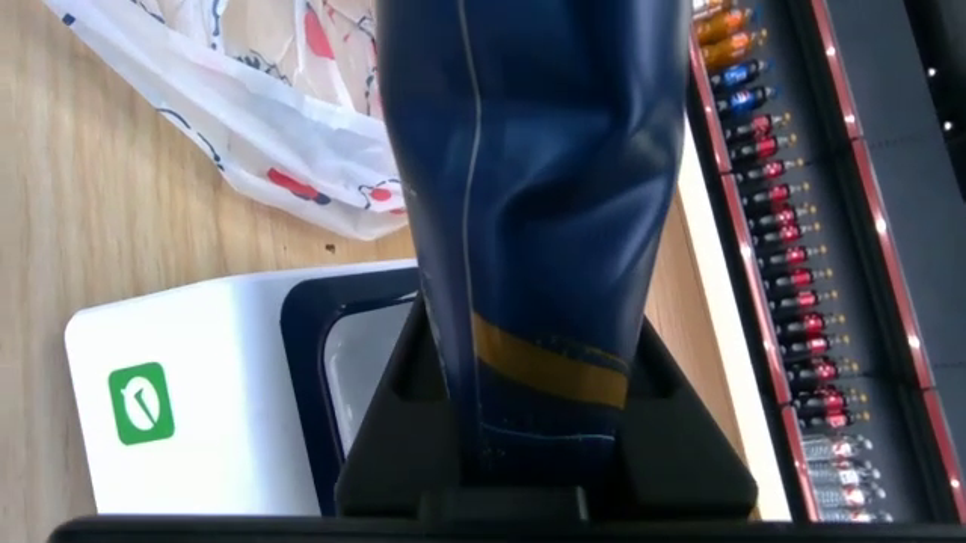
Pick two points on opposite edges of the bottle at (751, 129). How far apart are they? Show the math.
Real size ~ 24.7 cm
Edges: (725, 139), (790, 115)
Size in pixels = sqrt((790 - 725)**2 + (139 - 115)**2) = 69 px
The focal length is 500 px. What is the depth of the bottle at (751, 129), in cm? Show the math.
Depth = focal length * real size / size in pixels = 500 * 24.7 / 69 = 179.0 cm
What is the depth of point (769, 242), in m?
1.82
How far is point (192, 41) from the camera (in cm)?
17.2
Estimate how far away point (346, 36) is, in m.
0.29
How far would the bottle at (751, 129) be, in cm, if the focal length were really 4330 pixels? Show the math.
Depth = focal length * real size / size in pixels = 4330 * 24.7 / 69 = 1550.0 cm
